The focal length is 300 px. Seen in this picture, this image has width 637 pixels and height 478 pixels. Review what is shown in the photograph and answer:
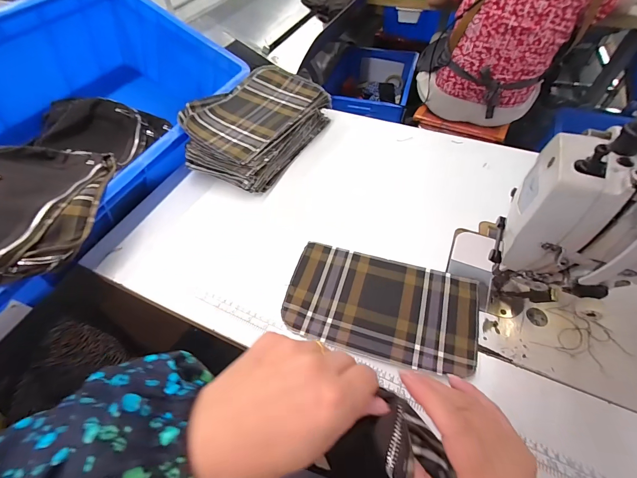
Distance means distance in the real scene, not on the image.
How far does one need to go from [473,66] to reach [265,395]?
105.7cm

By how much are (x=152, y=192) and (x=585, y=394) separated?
27.13 inches

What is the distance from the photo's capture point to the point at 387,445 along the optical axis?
205 mm

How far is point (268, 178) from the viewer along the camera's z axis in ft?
1.762

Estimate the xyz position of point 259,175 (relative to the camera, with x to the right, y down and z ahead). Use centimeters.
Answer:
(-10.1, -10.9, 51.2)

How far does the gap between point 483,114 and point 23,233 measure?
1.159 meters

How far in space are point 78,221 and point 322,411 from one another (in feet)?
1.375

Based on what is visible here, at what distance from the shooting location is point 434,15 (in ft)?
4.739

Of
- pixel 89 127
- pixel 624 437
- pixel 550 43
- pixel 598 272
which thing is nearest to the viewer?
pixel 598 272

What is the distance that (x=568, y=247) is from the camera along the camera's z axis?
256 mm

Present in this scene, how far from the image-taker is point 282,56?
982 mm

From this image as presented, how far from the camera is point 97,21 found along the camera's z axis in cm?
64.9

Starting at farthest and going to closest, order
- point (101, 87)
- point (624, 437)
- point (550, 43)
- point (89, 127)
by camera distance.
point (550, 43) → point (101, 87) → point (89, 127) → point (624, 437)

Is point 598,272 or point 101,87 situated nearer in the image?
point 598,272

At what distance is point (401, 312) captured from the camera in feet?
1.295

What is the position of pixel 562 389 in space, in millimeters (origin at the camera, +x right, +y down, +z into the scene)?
(275, 170, 337)

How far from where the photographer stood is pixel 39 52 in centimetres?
58.5

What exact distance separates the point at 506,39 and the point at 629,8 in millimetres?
425

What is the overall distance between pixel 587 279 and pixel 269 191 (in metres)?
0.437

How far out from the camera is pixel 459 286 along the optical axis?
40.8 centimetres

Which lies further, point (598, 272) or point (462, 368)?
point (462, 368)

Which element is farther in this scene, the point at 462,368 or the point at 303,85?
the point at 303,85

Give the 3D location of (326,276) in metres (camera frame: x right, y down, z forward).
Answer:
(0.011, 0.053, 0.431)
